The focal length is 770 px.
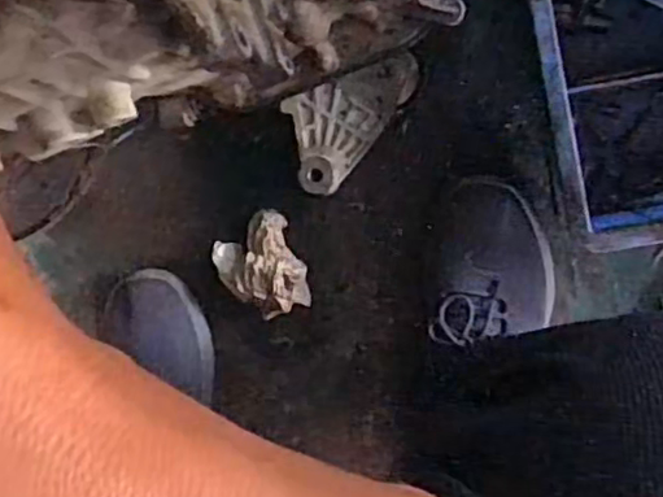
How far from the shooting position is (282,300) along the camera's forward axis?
0.65 meters

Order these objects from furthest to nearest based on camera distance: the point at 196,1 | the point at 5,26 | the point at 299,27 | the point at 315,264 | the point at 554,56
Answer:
the point at 315,264 > the point at 554,56 > the point at 299,27 > the point at 5,26 > the point at 196,1

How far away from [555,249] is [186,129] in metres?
0.33

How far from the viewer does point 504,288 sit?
0.59 meters

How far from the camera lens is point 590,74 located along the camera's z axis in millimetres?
583

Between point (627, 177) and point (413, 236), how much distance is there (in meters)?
0.18

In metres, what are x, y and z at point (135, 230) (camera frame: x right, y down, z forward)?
(-0.173, -0.017, 0.693)

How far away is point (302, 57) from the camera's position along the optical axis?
1.687 feet

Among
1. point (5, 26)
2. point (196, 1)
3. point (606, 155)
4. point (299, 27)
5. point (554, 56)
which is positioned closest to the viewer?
point (196, 1)

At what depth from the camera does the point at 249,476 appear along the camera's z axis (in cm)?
15.1

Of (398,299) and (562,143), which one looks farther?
(398,299)

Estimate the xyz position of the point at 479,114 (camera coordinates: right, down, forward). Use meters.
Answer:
(0.121, -0.109, 0.613)

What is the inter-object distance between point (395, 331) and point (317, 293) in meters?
0.08

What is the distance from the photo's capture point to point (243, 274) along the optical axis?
65.9 centimetres

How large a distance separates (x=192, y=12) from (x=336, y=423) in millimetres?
455

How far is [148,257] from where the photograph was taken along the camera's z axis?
0.70 meters

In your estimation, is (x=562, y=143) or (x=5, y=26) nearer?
(x=5, y=26)

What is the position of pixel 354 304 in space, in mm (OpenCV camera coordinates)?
(21, 47, 670)

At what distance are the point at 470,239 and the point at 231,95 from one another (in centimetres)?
22.3

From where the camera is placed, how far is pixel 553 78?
0.51 metres

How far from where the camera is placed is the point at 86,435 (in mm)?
138

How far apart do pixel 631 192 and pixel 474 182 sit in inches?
5.02

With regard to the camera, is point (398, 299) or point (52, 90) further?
point (398, 299)
